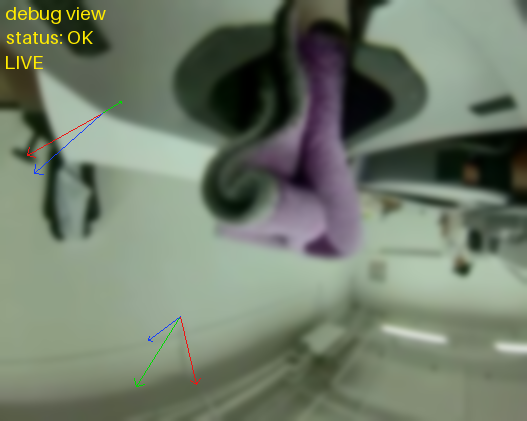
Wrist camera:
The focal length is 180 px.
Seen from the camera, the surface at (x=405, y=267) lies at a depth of 11.0 feet.
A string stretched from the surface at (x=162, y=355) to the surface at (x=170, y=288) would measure 2.4 feet.
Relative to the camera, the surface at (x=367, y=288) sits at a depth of 13.0 feet.
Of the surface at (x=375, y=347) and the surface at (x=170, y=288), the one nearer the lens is the surface at (x=170, y=288).
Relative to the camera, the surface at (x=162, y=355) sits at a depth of 4.5 feet.
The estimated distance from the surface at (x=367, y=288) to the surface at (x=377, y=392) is 9.4 feet.
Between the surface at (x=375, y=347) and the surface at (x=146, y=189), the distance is 14.7 feet.
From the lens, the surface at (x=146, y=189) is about 5.2 feet away.
